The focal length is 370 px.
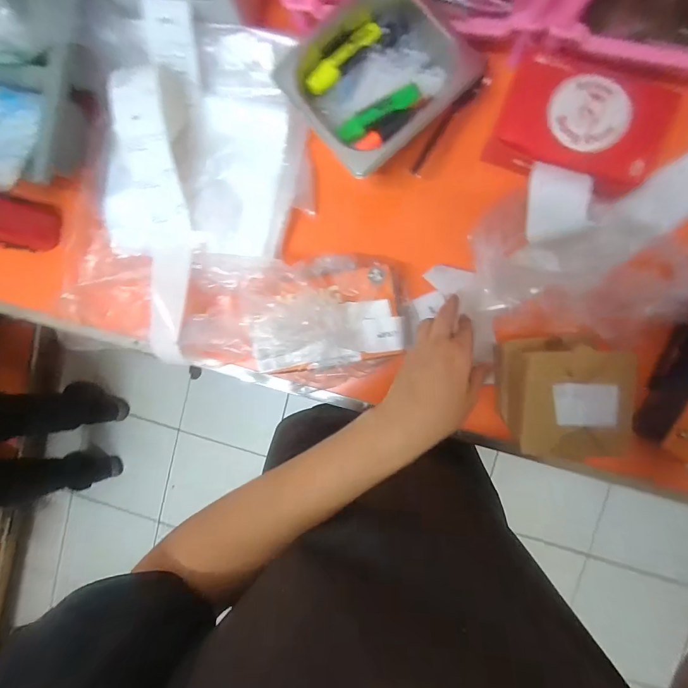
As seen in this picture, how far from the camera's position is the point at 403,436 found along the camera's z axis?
32.2 cm

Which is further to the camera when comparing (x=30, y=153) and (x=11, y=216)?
(x=11, y=216)

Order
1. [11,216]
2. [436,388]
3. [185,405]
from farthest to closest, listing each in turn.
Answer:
[185,405] > [11,216] > [436,388]

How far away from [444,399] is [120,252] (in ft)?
1.64

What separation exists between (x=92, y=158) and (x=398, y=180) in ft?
1.44

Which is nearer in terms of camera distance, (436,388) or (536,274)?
(436,388)

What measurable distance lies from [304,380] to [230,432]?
120.0cm

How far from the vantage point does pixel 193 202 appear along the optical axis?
481 mm

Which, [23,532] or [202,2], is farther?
[23,532]

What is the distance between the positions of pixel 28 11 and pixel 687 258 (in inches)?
32.38

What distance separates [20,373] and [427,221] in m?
1.57

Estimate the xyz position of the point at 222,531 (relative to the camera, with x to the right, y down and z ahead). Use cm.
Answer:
(-9.9, 15.2, 30.0)

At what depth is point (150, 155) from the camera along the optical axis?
1.512ft

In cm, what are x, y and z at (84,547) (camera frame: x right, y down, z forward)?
(-99.3, 77.8, 141.3)

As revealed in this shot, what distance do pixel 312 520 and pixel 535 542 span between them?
1.30m

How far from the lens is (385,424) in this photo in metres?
0.33

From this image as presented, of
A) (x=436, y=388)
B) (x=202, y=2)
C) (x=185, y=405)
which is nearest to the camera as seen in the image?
(x=436, y=388)

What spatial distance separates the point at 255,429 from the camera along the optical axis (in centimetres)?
158.2

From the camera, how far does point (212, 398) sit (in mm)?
1491

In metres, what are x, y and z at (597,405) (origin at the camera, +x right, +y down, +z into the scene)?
(0.240, 0.058, 0.348)

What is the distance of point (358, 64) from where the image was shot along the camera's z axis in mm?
436

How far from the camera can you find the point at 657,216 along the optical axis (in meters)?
0.44

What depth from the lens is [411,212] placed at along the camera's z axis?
50.7 cm
